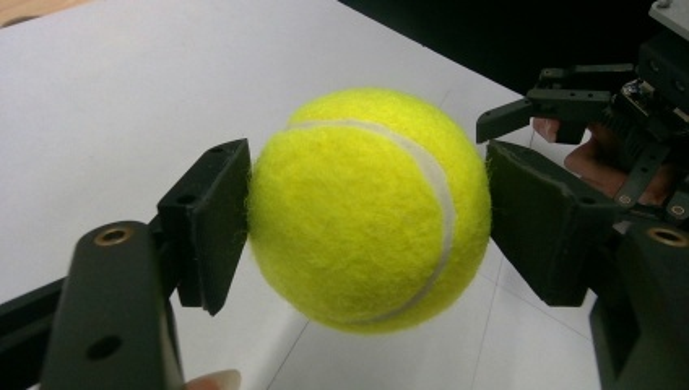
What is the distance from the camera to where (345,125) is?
3.43 inches

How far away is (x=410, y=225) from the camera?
3.31 inches

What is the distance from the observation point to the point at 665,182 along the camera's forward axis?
0.205m

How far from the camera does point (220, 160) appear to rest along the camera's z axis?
94 mm

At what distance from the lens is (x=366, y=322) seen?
94mm

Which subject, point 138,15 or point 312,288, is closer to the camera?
point 312,288

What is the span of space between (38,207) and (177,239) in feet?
0.550

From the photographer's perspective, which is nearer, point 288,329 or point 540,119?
point 288,329

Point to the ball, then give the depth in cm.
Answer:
[369, 207], 8.4 cm

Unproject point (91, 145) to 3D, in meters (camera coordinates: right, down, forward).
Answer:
(-0.157, -0.031, 0.217)

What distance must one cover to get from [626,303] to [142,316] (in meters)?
0.087

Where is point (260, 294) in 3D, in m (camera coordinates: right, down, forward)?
(-0.045, 0.053, 0.189)

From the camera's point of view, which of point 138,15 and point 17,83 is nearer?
point 17,83

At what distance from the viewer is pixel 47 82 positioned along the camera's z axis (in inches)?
9.41

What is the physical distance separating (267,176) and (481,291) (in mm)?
183

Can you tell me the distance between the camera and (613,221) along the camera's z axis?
0.241ft

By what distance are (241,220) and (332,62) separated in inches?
10.85

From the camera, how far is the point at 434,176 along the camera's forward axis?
8.5cm
